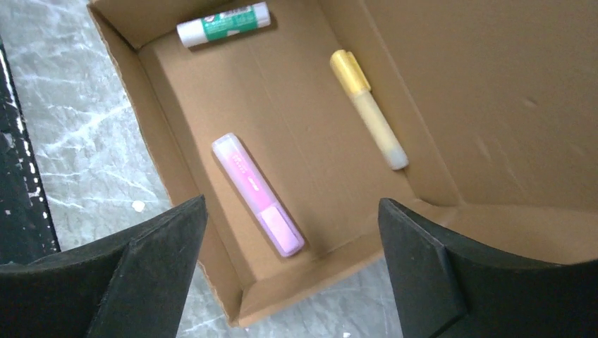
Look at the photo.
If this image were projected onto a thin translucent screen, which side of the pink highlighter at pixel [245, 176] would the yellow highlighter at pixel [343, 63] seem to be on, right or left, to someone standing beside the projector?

right

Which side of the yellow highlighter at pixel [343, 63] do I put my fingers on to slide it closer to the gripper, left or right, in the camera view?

right

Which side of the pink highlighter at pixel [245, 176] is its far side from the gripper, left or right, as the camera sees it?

left

